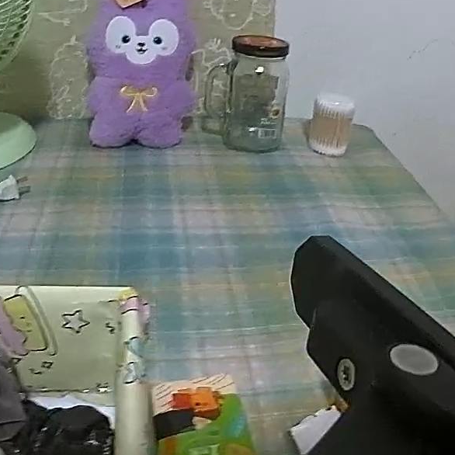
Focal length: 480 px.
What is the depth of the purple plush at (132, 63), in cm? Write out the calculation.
Real size ≈ 12.3 cm
Opposite edges: (90, 63), (188, 63)
Apparent size = 188 − 90 = 98 px
Depth = focal length × real size ÷ apparent size = 480 × 12.3 ÷ 98 = 60.2 cm
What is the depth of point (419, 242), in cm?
44.2
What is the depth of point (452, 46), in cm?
63.6
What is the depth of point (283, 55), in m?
0.535
